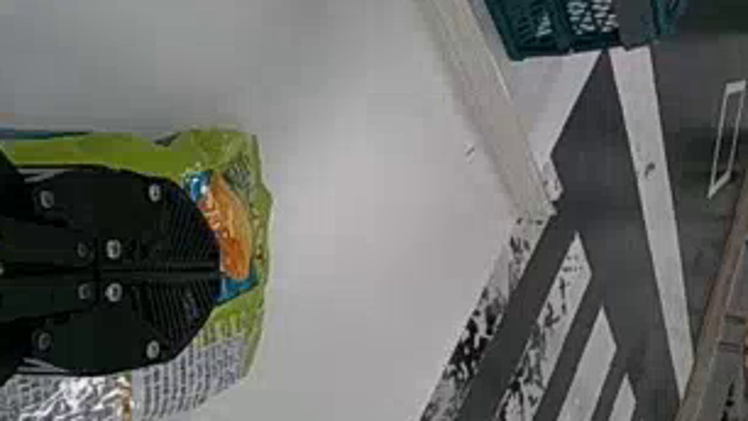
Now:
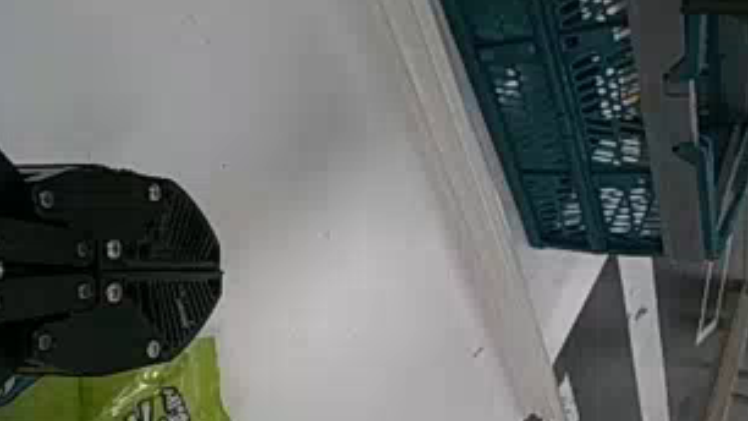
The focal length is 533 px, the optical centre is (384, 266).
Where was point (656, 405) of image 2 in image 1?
[668, 258]
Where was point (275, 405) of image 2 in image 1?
[309, 177]
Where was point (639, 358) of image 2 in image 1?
[649, 214]
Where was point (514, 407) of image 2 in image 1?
[510, 213]
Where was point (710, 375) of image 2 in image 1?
[723, 228]
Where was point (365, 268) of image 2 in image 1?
[365, 70]
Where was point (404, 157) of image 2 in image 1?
out of view
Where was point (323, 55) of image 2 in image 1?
out of view
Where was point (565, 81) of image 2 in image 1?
out of view
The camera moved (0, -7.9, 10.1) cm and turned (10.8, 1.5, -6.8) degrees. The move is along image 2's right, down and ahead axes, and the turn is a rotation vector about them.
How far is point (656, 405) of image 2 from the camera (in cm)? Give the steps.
Same point in image 1: (668, 258)
Lens distortion: small
With the camera's turn undone = (668, 258) rotated by (-10.8, -1.5, 6.8) degrees = (649, 392)
Shift in y = 392 − 405 = -13 px
Pixels from centre = 392 − 266 = 126 px
Depth = (focal length × move down − pixels from centre × move ahead) ÷ shift = (533 × (-7.9) − 126 × 10.1) ÷ (-13) = (-4210.7 − 1272.6) ÷ (-13) = -5483.3 ÷ (-13) = 421.8 cm
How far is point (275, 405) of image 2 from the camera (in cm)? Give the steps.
Same point in image 1: (309, 177)
Lens distortion: small
With the camera's turn undone = (309, 177) rotated by (-10.8, -1.5, 6.8) degrees = (301, 269)
Shift in y = 269 − 405 = -136 px
Pixels from centre = 269 − 266 = 3 px
Depth = (focal length × move down − pixels from centre × move ahead) ÷ shift = (533 × (-7.9) − 3 × 10.1) ÷ (-136) = (-4210.7 − 30.3) ÷ (-136) = -4241 ÷ (-136) = 31.2 cm
